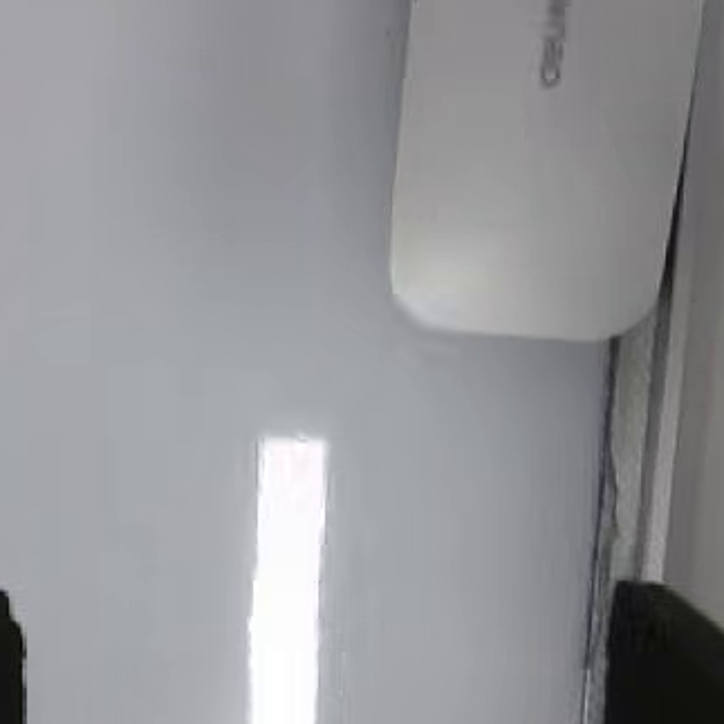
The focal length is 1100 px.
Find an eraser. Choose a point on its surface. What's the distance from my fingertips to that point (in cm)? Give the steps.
Where the fingertips would meet: at (308, 662), depth ≈ 12.1 cm
Eraser: at (550, 128), depth ≈ 23.8 cm
Ahead = object depth - fingertip depth = 23.8 - 12.1 = 11.7 cm
Right of the fingertips ≈ 5.1 cm
Down from the fingertips ≈ -9.1 cm
Straight-line distance = √(ahead² + right² + down²) = √(11.7² + 5.1² + (-9.1)²) = 15.7 cm
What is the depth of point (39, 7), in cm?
27.6
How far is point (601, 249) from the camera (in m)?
0.242
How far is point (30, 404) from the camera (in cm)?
29.4
